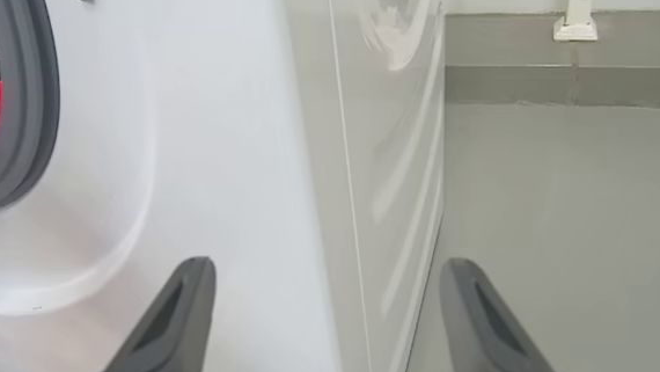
Along the optical axis, the spot at column 90, row 138 lies beyond the spot at column 165, row 323 by 20.7cm.
The spot at column 34, row 117 appears at a camera distance of 28.9cm.
By my estimate, the spot at column 404, row 20 is 38.4cm from the camera.
Of the spot at column 375, row 198 and the spot at column 329, row 153, the camera is closer to the spot at column 329, row 153.
The spot at column 375, row 198 and the spot at column 165, row 323 sit about 27.8cm from each other.
The camera's distance to the spot at column 153, row 257 comes out to 30.5cm.
From the spot at column 90, row 138 to the spot at column 153, row 257 it is 7.2cm.
